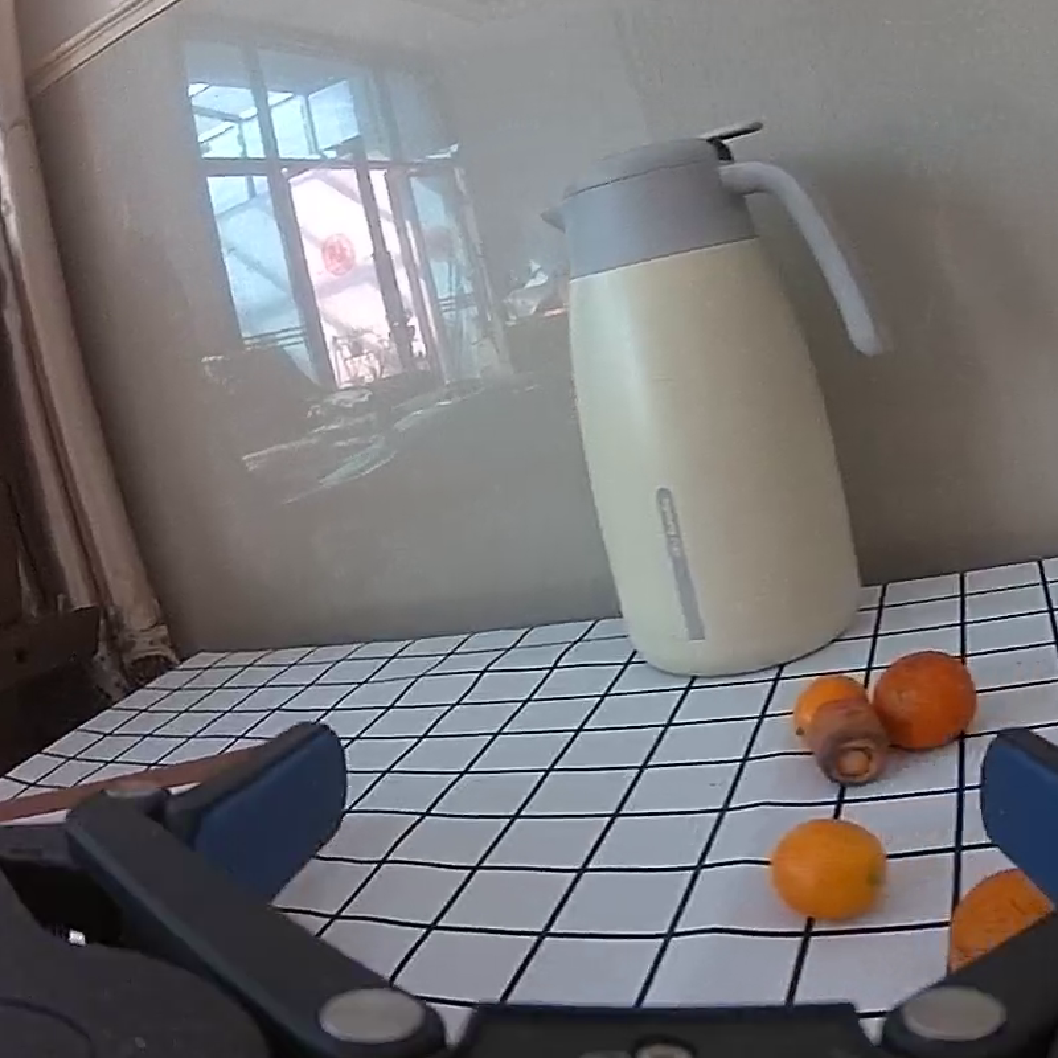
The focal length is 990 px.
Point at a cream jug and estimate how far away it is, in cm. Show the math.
Location: (718, 451)
Edge pixels: (691, 139), (773, 666)
Size in pixels = √((773 − 691)² + (666 − 139)²) = 533 px
Real size ≈ 27.1 cm
Distance = focal length × real size ÷ size in pixels = 990 × 27.1 ÷ 533 = 50.3 cm
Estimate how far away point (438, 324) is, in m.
0.667
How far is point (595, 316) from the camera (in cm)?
49.7
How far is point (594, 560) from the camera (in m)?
0.674
